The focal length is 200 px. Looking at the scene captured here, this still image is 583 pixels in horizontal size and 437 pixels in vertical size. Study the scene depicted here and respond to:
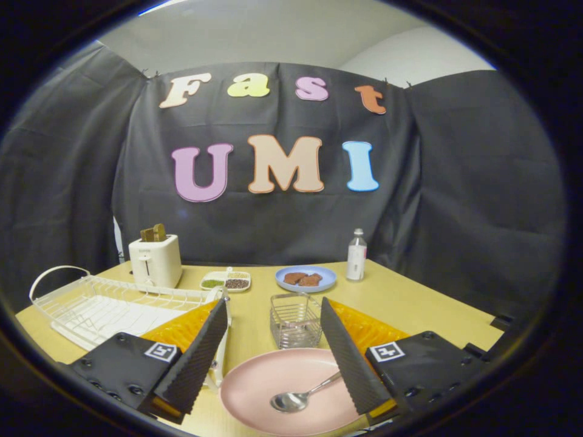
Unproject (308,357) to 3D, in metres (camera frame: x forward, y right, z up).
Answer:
(0.233, 0.031, -0.245)

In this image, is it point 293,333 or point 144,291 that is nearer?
point 293,333

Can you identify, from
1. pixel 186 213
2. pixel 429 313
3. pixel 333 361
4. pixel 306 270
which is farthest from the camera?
pixel 186 213

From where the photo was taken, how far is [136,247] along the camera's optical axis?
15.66 inches

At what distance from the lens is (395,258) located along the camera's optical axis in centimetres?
100.3

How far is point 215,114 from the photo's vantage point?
0.82 metres

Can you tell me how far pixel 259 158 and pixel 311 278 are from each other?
64.1 cm

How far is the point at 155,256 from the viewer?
0.42 meters

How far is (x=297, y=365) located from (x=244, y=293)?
1.109 feet

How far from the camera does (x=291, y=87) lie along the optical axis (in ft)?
2.94

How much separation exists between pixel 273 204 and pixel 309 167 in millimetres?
271

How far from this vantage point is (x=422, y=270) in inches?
36.92

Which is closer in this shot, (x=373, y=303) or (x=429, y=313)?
(x=429, y=313)

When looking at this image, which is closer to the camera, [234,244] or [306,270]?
[306,270]

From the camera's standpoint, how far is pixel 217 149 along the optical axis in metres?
0.84

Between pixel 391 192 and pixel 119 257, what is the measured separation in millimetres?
1522

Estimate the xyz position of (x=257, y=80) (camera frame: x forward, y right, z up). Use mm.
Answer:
(851, -173, 906)

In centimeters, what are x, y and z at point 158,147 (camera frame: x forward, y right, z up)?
(75.8, -64.1, 41.0)

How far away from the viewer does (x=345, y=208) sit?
38.26 inches

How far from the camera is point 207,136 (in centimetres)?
82.1

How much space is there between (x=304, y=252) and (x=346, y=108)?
0.96m

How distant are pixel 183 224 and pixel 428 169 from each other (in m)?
1.36

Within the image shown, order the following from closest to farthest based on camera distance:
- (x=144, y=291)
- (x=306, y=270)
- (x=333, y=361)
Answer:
(x=333, y=361) → (x=144, y=291) → (x=306, y=270)
